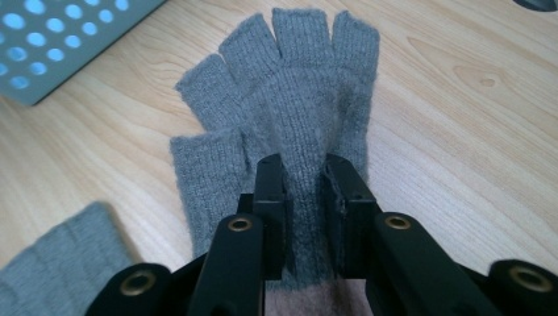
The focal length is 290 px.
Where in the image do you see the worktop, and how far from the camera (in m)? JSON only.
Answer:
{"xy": [461, 132], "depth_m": 0.187}

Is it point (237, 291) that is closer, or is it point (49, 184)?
point (237, 291)

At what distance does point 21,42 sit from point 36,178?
0.090 m

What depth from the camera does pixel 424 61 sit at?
0.675ft

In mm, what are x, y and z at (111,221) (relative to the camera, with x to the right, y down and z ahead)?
(-106, 40, 180)

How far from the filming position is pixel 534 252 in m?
0.162

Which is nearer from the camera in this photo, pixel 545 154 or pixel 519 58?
pixel 545 154

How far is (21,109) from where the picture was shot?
21.7 centimetres

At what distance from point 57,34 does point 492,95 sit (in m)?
0.301

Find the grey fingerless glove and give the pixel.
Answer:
[290,99]

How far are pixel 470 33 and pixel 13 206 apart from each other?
346 millimetres

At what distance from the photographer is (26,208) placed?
191mm

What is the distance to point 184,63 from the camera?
0.722 feet

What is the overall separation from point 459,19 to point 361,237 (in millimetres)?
223

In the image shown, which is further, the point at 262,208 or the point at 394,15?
the point at 394,15

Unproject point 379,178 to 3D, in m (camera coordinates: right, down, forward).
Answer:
(0.064, 0.013, 0.181)

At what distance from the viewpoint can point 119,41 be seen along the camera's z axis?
232mm

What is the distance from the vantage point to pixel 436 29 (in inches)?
8.42

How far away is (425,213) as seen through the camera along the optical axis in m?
0.172
